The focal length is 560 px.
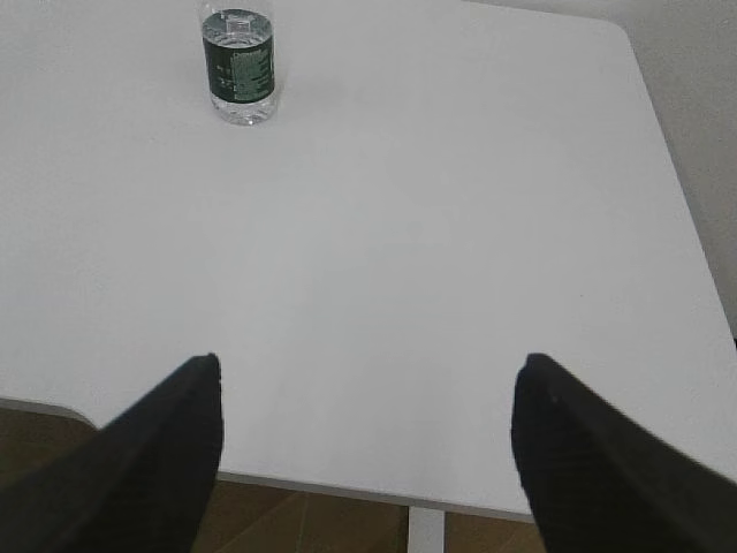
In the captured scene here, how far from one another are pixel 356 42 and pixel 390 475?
1.521 ft

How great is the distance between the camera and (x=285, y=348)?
1.221 ft

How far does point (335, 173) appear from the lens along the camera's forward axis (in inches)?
19.13

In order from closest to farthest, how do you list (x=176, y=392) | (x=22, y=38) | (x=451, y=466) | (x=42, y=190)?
(x=176, y=392), (x=451, y=466), (x=42, y=190), (x=22, y=38)

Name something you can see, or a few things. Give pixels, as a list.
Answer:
- white table leg (426, 531)

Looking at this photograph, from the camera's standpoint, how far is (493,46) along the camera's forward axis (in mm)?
643

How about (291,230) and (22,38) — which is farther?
(22,38)

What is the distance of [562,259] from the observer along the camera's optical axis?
0.449 m

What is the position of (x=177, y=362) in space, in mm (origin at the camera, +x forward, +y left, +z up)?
(358, 122, -67)

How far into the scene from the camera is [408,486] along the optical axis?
32.4 cm

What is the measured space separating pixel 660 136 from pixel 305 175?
1.178ft

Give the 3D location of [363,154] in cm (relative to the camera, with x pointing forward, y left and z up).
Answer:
(50.6, 0.7, 9.1)

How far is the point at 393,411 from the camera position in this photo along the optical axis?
35.1cm

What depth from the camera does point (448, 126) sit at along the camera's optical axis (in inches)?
21.41

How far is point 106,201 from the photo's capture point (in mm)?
437

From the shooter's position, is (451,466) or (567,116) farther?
(567,116)

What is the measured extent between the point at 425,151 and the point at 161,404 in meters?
0.449

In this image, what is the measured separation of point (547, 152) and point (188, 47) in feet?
1.214
